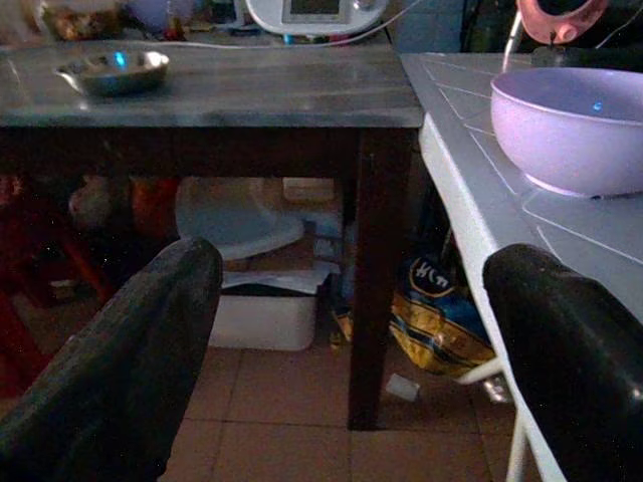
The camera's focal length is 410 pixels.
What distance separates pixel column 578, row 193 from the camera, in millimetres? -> Around 257 mm
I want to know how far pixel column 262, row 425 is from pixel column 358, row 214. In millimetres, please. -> Around 576 mm
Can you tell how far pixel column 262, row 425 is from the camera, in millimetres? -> Around 857 mm
